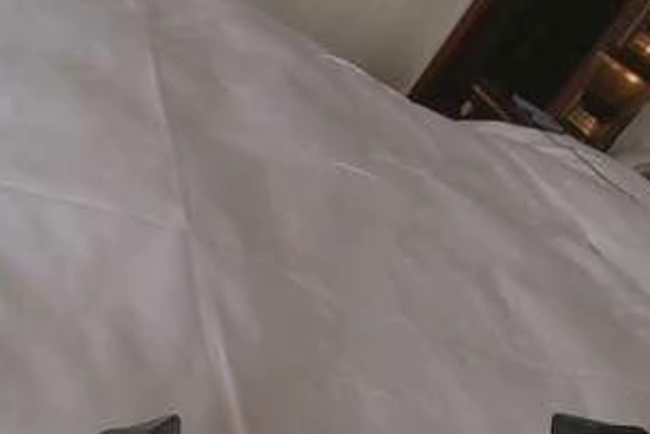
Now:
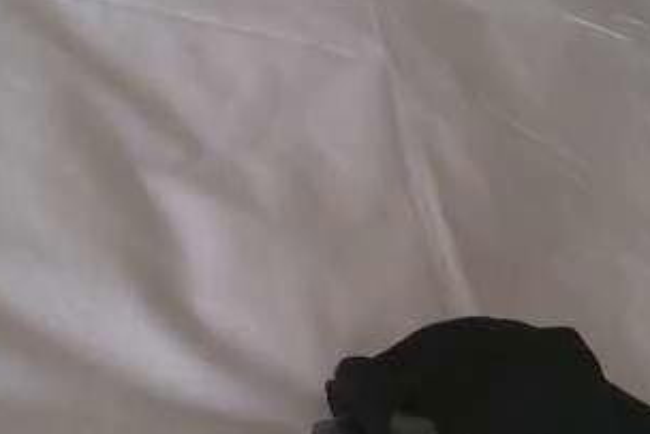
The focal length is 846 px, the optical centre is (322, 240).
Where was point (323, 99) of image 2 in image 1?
[138, 263]
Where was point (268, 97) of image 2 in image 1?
[96, 264]
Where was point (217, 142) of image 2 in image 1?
[59, 308]
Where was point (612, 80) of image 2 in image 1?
[364, 219]
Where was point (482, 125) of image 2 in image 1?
[259, 275]
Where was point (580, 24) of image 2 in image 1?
[342, 166]
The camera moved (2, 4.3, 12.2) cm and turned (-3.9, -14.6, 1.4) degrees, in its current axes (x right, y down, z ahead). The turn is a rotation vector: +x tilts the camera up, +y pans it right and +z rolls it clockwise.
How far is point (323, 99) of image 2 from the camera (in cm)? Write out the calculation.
Same point in image 1: (138, 263)
Lens distortion: small
Corrected for the turn = (138, 263) rotated by (3.9, 14.6, -1.4) degrees = (356, 207)
Parallax in y = 207 - 99 = 108 px
Pixels from centre = 207 - 240 = -33 px
Depth = (focal length * move down - pixels from centre * move ahead) / parallax = (846 * 4.3 - (-33) * 12.2) / 108 = (3637.8 - (-402.6)) / 108 = 4040.4 / 108 = 37.4 cm
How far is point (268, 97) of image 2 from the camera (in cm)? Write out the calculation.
Same point in image 1: (96, 264)
Lens distortion: small
Corrected for the turn = (96, 264) rotated by (3.9, 14.6, -1.4) degrees = (317, 209)
Parallax in y = 209 - 97 = 112 px
Pixels from centre = 209 - 240 = -31 px
Depth = (focal length * move down - pixels from centre * move ahead) / parallax = (846 * 4.3 - (-31) * 12.2) / 112 = (3637.8 - (-378.2)) / 112 = 4016 / 112 = 35.9 cm
